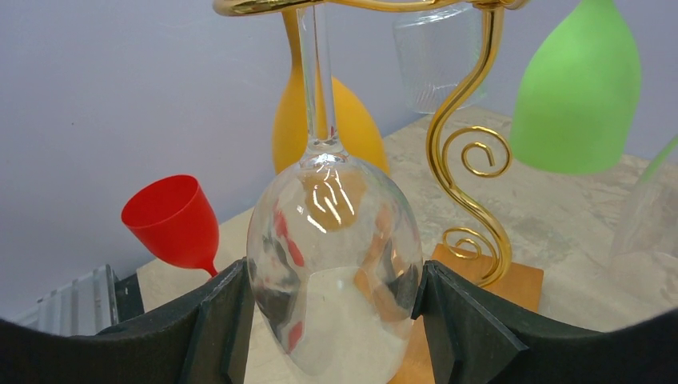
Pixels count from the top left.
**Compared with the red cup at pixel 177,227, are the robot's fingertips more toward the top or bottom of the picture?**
Bottom

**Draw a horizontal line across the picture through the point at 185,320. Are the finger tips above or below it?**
Above

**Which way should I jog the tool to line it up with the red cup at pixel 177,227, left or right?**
Left

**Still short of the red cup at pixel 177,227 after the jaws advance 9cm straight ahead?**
Yes

